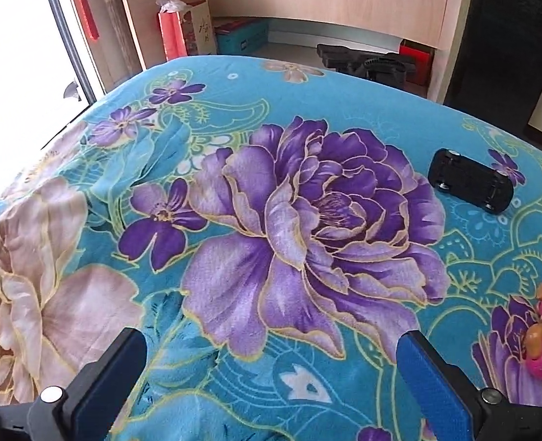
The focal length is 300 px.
**Question:** What's the camera depth reading for the black toy car near 470,183 (inches)?
**Answer:** 7.8 inches

**Question:** Judging by depth only, is point 54,124 nearer to the viewer than point 330,140?
**Answer:** no

**Question:** is point 267,57 nearer to camera compared to point 447,339
**Answer:** no

**Question:** distance from camera to point 474,391 (inches)?
**Answer:** 2.5 inches

**Question:** Which of point 18,229 and point 456,120 is at the greater distance from the camera?
**Answer:** point 456,120

